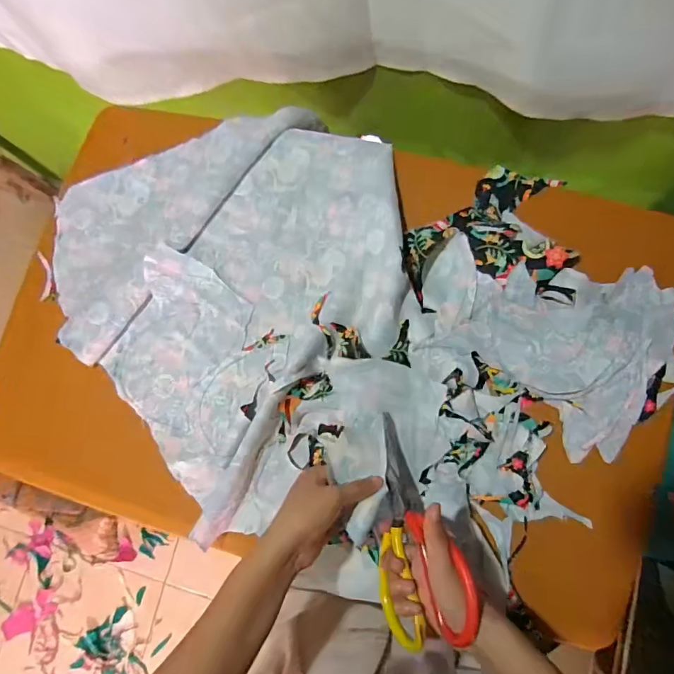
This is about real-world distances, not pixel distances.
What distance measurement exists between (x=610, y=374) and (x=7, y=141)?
1.50 m

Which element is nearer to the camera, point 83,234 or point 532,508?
point 532,508

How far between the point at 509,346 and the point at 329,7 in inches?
18.32

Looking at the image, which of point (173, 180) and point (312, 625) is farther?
point (173, 180)

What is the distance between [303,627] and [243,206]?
1.582 feet

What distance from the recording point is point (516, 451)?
435 mm

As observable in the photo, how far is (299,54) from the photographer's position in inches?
24.80

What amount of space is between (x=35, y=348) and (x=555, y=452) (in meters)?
0.64

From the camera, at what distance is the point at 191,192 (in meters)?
0.56

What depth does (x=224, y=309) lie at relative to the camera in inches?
21.00

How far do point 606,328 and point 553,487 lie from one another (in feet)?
0.57

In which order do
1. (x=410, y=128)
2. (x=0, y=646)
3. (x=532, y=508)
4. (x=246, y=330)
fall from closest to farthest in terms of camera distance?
(x=532, y=508) → (x=246, y=330) → (x=410, y=128) → (x=0, y=646)

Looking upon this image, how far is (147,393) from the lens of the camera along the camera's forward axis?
52.6cm

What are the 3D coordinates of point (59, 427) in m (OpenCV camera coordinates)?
(-0.369, 0.126, 0.628)

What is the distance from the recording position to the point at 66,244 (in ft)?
1.92

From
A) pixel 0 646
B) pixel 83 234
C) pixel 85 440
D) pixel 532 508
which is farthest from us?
pixel 0 646

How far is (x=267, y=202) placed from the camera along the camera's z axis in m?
0.55

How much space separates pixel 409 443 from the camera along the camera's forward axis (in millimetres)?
442

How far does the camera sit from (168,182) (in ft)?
1.89

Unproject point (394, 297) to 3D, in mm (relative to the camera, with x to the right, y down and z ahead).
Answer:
(64, -39, 473)

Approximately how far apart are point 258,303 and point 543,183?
1.172 ft

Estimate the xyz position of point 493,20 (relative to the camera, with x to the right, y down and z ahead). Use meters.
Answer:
(0.197, -0.386, 0.567)

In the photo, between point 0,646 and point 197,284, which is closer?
point 197,284
